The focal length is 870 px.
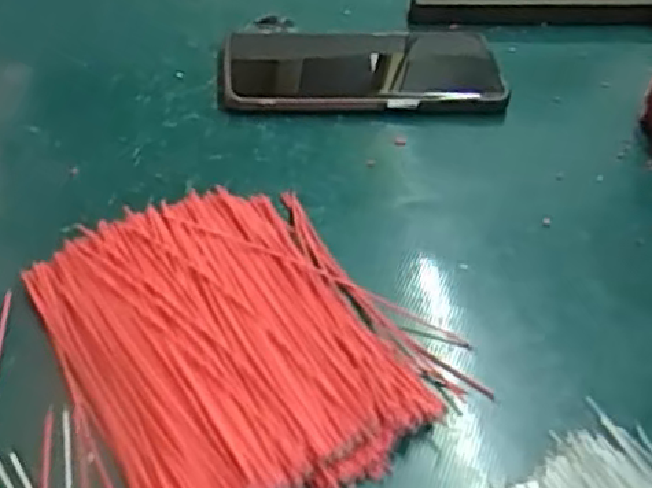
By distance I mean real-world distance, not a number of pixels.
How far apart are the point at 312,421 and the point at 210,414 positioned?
0.121 ft

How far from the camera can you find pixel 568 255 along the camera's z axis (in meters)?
0.428

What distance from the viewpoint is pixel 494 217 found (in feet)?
1.447

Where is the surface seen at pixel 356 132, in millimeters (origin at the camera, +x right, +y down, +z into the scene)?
(17, -63, 489)

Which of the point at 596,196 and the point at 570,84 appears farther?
the point at 570,84

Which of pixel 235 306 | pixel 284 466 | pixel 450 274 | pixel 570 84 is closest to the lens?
pixel 284 466

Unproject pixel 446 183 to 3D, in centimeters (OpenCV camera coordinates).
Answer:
(6.4, -3.3, 46.4)

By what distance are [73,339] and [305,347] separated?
0.309 ft

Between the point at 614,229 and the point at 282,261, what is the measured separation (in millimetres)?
173

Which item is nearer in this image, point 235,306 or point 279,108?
point 235,306

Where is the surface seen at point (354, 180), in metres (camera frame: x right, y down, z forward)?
(0.015, -0.033, 0.455)

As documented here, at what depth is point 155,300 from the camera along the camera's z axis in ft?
1.171

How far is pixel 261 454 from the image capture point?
31.4 centimetres

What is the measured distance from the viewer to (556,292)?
40.8cm

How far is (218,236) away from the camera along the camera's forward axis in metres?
0.391

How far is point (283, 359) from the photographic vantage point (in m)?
0.343

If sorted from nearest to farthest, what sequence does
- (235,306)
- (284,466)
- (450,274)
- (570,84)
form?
(284,466) < (235,306) < (450,274) < (570,84)

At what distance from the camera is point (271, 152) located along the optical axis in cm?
46.6

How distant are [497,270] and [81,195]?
0.675ft

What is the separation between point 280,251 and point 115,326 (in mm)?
81

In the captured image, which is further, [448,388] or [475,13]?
[475,13]

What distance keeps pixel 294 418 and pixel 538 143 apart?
0.792 ft

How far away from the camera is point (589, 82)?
53.9cm
